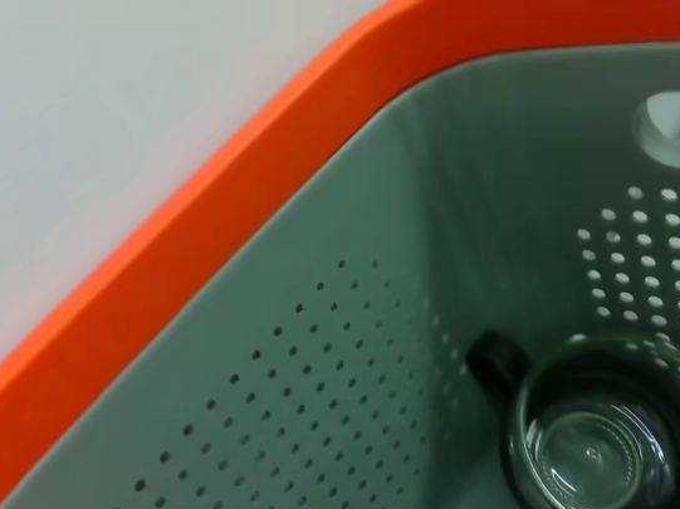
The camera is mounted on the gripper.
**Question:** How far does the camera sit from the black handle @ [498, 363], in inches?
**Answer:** 11 in

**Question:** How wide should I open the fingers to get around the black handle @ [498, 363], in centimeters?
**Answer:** 2 cm

